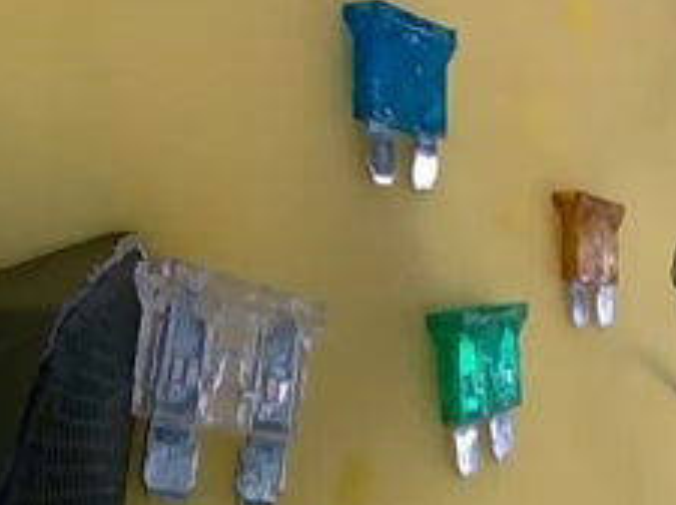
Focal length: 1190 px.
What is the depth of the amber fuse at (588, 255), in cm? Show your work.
True size ≈ 2.0 cm
Endpoints: (588, 193), (588, 326)
Apparent size = 326 - 193 = 133 px
Distance from the camera = focal length * true size / apparent size = 1190 * 2.0 / 133 = 17.9 cm
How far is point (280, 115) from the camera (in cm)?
11.9
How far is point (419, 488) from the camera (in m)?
0.129
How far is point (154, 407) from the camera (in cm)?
9.8
